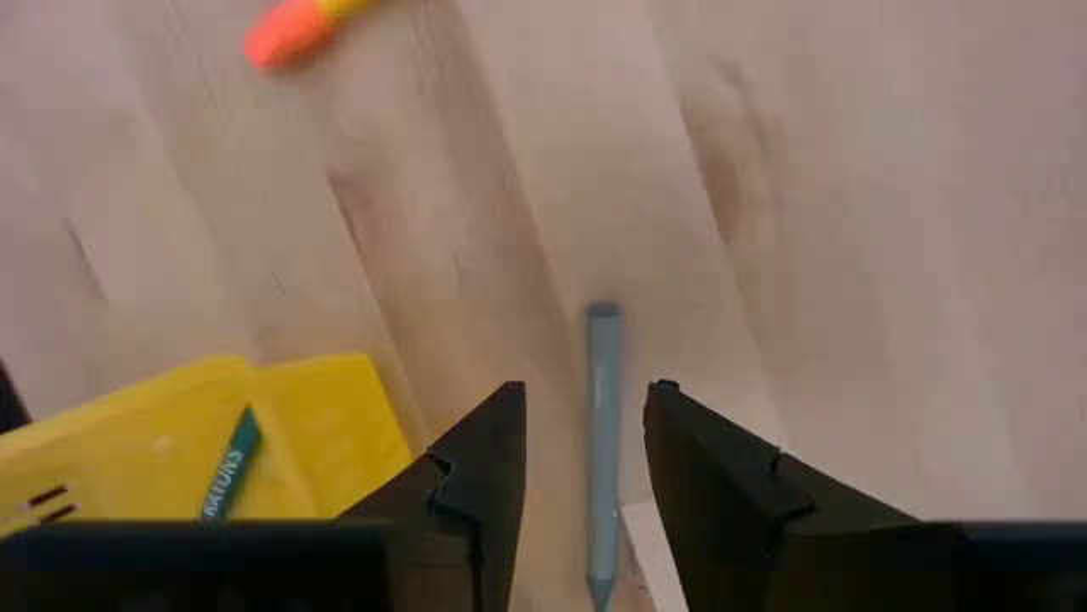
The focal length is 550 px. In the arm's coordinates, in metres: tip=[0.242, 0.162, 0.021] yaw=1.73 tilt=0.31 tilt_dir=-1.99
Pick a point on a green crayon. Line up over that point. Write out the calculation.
Green crayon: pixel (223, 485)
Where the gripper would land: (613, 358)
Error right in the image ≈ -0.120 m
Error up in the image ≈ -0.049 m
Image right, in the arm's axes = (cos(yaw), sin(yaw)) = (cos(1.73), sin(1.73)) = (-0.159, 0.987)
Image up, in the arm's axes = (-sin(yaw), cos(yaw)) = (-0.987, -0.159)
Move = error right * image right + error up * image up = -0.120 * (-0.159, 0.987) + (-0.049) * (-0.987, -0.159) = (0.067, -0.111) m
New position = tip + move = (0.242, 0.162) + (0.067, -0.111) = (0.309, 0.051) m
Length of the move = sqrt(0.067^2 + (-0.111)^2) = 0.130 m
Lined up to begin with (within 0.02 m)? 0.130 >= 0.02, so no
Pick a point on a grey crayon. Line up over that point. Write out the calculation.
Grey crayon: pixel (602, 432)
Where the gripper would land: (613, 358)
Error right in the image ≈ -0.002 m
Error up in the image ≈ -0.021 m
Image right, in the arm's axes = (cos(yaw), sin(yaw)) = (cos(1.73), sin(1.73)) = (-0.159, 0.987)
Image up, in the arm's axes = (-sin(yaw), cos(yaw)) = (-0.987, -0.159)
Move = error right * image right + error up * image up = -0.002 * (-0.159, 0.987) + (-0.021) * (-0.987, -0.159) = (0.021, 0.001) m
New position = tip + move = (0.242, 0.162) + (0.021, 0.001) = (0.263, 0.163) m
Length of the move = sqrt(0.021^2 + 0.001^2) = 0.021 m
Lined up to begin with (within 0.02 m)? 0.021 >= 0.02, so no
